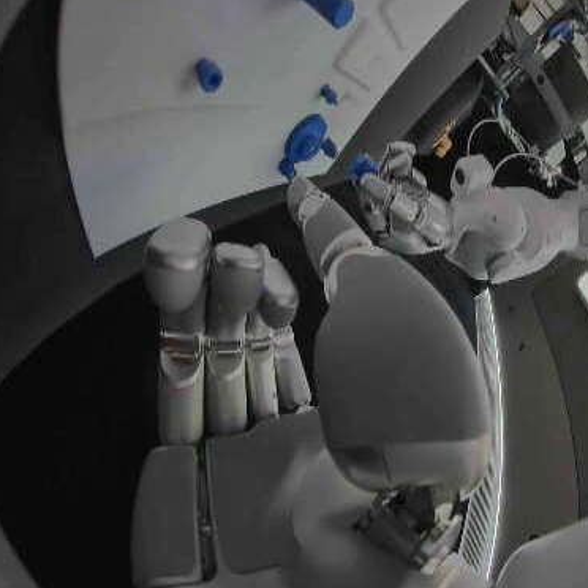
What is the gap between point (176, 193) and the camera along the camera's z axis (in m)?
0.174

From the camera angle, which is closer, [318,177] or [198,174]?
[198,174]

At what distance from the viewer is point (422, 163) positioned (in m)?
2.055

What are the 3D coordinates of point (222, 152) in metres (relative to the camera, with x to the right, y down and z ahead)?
(-0.068, -0.104, 0.176)

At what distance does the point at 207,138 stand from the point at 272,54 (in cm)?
7.4

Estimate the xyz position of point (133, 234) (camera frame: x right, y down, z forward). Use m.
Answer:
(-0.153, -0.044, 0.168)

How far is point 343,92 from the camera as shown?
211 millimetres

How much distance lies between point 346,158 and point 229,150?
0.335 metres

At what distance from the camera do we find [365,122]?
332 millimetres

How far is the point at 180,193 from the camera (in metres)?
0.179

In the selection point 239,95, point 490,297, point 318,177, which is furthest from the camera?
point 490,297

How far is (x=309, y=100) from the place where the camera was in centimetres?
19.1

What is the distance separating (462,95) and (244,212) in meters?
1.310

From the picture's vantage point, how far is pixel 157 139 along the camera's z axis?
0.117 m

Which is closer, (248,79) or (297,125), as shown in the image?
(248,79)

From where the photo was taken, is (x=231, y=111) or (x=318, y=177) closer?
(x=231, y=111)

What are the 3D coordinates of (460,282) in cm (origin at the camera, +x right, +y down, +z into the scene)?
(195.3, -10.3, 202.1)

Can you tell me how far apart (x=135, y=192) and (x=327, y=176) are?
398 millimetres

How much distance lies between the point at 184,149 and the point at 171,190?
3.8 cm

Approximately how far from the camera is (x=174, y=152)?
13.7cm

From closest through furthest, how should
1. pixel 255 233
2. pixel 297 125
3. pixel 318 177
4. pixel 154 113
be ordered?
pixel 154 113 < pixel 297 125 < pixel 318 177 < pixel 255 233

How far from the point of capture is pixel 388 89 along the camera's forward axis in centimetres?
27.1

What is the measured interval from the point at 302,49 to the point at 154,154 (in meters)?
0.133
